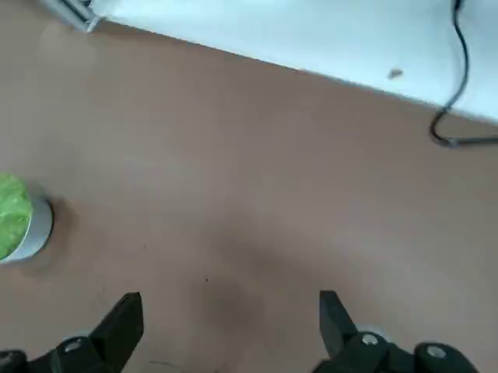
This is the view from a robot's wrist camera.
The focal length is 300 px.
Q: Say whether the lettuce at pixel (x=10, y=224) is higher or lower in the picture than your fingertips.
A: In the picture, the lettuce at pixel (x=10, y=224) appears higher than the fingertips.
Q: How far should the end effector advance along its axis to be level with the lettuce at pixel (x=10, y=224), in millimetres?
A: About 272mm, forward only.
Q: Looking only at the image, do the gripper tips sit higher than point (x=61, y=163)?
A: No.
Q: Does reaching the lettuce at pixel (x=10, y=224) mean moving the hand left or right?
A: Left for the lettuce at pixel (x=10, y=224).
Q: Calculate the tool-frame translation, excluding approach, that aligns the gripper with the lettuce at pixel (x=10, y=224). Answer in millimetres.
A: Shift 337mm left and 31mm down.
